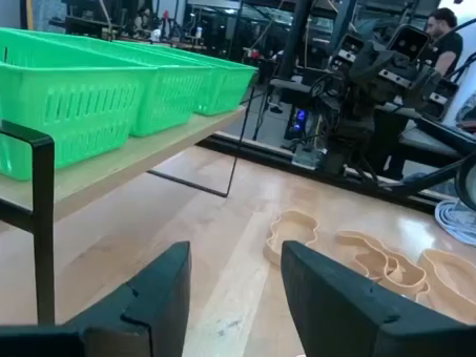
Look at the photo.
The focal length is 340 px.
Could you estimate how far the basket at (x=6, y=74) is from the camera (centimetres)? 13.5
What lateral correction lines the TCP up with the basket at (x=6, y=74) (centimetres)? left by 9.0
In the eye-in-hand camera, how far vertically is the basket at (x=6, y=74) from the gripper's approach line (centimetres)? up by 5.4
